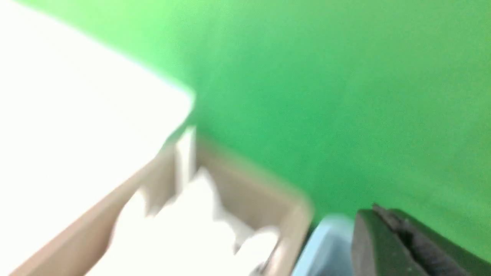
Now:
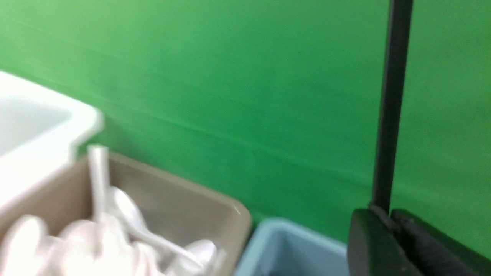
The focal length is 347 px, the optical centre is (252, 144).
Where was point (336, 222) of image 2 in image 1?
hidden
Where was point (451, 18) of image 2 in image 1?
out of view
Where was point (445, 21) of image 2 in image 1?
out of view
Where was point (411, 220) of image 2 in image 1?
on the gripper
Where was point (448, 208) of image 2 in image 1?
out of view
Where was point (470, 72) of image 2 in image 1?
out of view
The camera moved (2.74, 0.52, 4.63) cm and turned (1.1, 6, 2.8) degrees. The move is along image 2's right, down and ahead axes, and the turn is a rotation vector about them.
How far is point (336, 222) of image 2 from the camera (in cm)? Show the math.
Same point in image 1: hidden, so can't triangulate
Estimated depth: about 42.0 cm
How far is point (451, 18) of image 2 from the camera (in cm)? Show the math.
Same point in image 1: out of view, so can't triangulate
Estimated depth: about 28.5 cm
